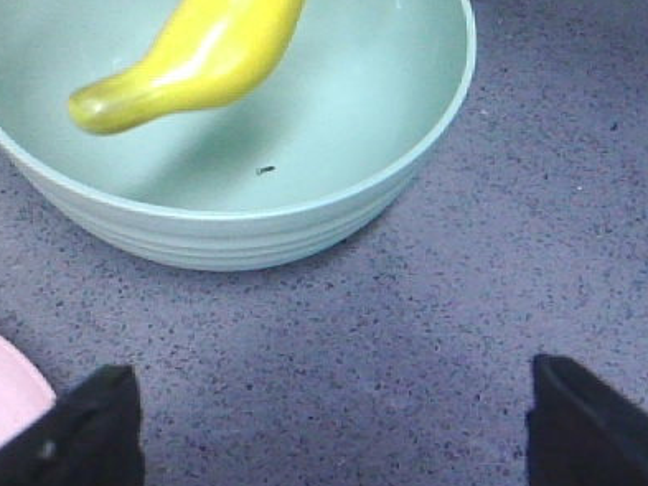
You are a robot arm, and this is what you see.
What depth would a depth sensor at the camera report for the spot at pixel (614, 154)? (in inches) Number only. 16.5
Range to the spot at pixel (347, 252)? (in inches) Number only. 14.5
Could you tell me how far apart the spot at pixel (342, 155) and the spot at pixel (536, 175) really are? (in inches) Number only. 4.0
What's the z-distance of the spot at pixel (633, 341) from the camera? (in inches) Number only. 14.1
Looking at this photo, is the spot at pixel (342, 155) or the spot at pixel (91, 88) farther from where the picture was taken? spot at pixel (342, 155)
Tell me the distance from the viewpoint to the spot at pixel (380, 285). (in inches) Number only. 14.2
